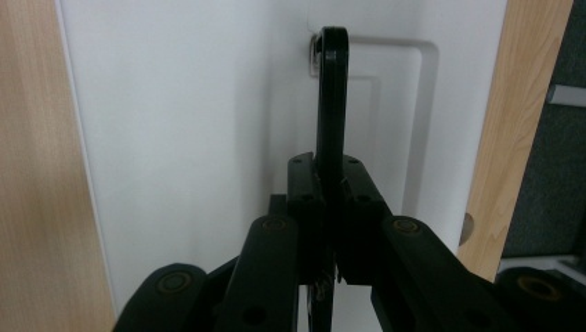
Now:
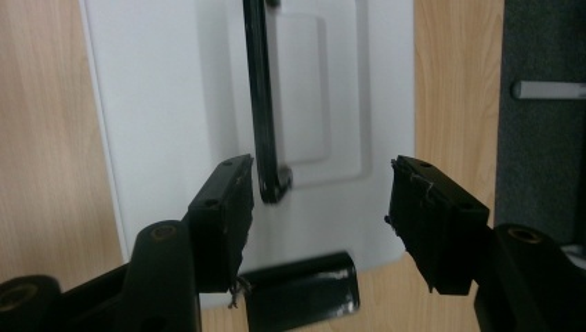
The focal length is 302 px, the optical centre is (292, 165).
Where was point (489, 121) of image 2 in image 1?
[520, 153]
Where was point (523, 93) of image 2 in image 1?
[555, 97]
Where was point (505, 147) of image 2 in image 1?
hidden
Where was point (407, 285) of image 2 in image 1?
hidden
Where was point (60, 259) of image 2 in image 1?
[59, 261]
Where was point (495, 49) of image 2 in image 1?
[544, 76]
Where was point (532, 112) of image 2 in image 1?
[560, 119]
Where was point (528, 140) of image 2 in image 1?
[549, 147]
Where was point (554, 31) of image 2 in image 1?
out of view
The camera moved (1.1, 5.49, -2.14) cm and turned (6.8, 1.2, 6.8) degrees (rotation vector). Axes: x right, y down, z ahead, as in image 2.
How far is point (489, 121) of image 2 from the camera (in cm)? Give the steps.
Same point in image 1: (520, 153)
Lens distortion: small
With the camera's turn undone = (520, 153) rotated by (-6.8, -1.2, -6.8) degrees = (509, 163)
Shift in y = 163 - 121 = 42 px
Pixels from centre = 163 - 165 = -2 px
Depth = (focal length * move down - pixels from centre * move ahead) / shift = (302 * 5.49 - (-2) * (-2.14)) / 42 = (1657.98 - 4.28) / 42 = 1653.7 / 42 = 39.4 cm
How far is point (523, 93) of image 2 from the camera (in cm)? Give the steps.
Same point in image 1: (555, 97)
Lens distortion: small
With the camera's turn undone = (555, 97) rotated by (-6.8, -1.2, -6.8) degrees = (530, 106)
Shift in y = 106 - 93 = 13 px
Pixels from centre = 106 - 165 = -59 px
Depth = (focal length * move down - pixels from centre * move ahead) / shift = (302 * 5.49 - (-59) * (-2.14)) / 13 = (1657.98 - 126.26) / 13 = 1531.72 / 13 = 117.8 cm
